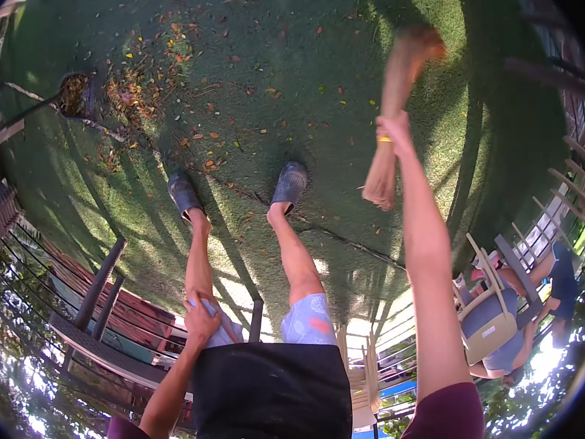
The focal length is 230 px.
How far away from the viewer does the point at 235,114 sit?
703mm

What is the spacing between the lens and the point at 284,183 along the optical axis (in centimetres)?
82.9

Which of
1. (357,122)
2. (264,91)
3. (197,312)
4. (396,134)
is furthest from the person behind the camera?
(357,122)

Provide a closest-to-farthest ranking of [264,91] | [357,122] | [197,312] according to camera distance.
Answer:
1. [197,312]
2. [264,91]
3. [357,122]

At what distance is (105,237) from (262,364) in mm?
1292

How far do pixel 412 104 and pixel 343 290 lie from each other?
3.652ft

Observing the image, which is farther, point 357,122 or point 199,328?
point 357,122

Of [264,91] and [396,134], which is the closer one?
[396,134]

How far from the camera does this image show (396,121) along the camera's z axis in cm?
43.3

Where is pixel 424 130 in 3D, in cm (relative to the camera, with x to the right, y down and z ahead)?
(53.8, -35.2, 74.2)

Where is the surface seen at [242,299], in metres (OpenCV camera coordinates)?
(-0.328, 0.533, 1.400)

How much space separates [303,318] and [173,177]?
702 millimetres

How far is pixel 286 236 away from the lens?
0.74m

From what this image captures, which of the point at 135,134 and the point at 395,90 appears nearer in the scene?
the point at 395,90

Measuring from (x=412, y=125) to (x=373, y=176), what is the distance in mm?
482

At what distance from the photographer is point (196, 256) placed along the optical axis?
0.72 m

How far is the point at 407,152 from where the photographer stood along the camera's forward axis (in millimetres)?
390

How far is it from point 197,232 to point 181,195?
162 millimetres

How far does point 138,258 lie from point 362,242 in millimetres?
1327

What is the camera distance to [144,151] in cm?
75.0

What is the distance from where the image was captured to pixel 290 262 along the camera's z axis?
657mm

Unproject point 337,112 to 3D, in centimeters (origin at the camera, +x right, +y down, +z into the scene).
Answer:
(16.3, -37.3, 71.6)

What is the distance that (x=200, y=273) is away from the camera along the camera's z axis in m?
0.67
